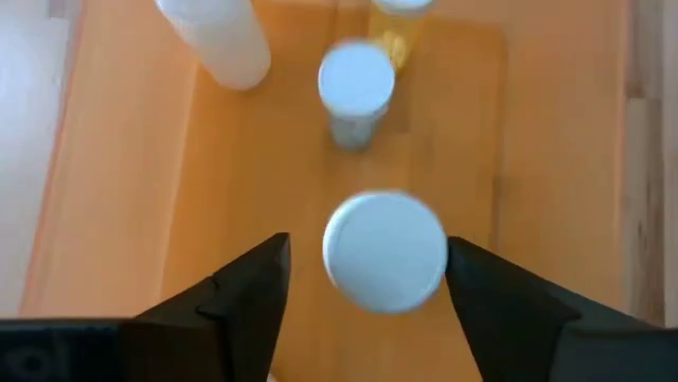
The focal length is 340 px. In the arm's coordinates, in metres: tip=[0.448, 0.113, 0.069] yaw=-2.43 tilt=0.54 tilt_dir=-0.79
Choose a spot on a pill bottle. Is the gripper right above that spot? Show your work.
Pill bottle: pixel (384, 250)
Going straight down, the gripper lands at: (373, 254)
Gap right in the image ≈ 0.003 m
Gap up in the image ≈ 0.001 m
Image right, in the arm's axes = (cos(yaw), sin(yaw)) = (cos(-2.43), sin(-2.43)) = (-0.757, -0.653)
Image up, in the arm's axes = (-sin(yaw), cos(yaw)) = (0.653, -0.757)
Move = gap right × image right + gap up × image up = 0.003 × (-0.757, -0.653) + 0.001 × (0.653, -0.757) = (-0.002, -0.003) m
New position = tip + move = (0.448, 0.113) + (-0.002, -0.003) = (0.446, 0.110) m
Length of the move = √((-0.002)² + (-0.003)²) = 0.004 m
Lined up (within 0.02 m)? 0.004 < 0.02, so yes
